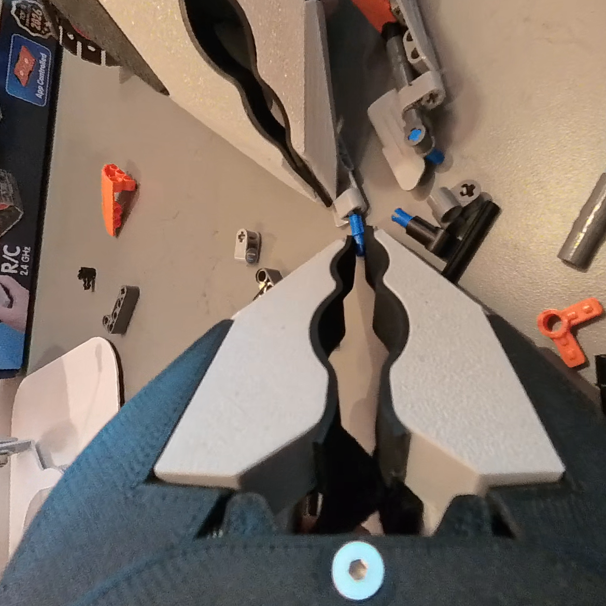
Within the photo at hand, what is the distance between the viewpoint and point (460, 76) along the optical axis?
129mm

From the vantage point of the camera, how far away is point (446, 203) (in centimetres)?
11.5

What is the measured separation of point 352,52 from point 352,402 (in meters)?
0.137

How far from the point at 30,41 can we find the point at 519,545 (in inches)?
18.76

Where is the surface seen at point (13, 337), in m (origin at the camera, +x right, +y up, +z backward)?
(-0.220, -0.025, -0.364)

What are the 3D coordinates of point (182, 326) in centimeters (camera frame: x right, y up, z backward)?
(-5.9, -1.1, -22.7)

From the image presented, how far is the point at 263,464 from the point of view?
6.8cm

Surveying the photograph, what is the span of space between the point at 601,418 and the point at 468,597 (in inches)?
1.59

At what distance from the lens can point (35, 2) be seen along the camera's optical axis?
375mm

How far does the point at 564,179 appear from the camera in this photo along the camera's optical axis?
0.106 meters

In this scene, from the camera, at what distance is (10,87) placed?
0.363 metres

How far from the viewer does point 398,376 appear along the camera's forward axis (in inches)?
3.10

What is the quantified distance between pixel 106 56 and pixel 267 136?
0.221m

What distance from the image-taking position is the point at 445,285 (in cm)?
10.1

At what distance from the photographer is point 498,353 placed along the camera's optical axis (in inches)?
3.18

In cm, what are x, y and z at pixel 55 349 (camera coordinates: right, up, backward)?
(-17.5, -3.2, -33.7)
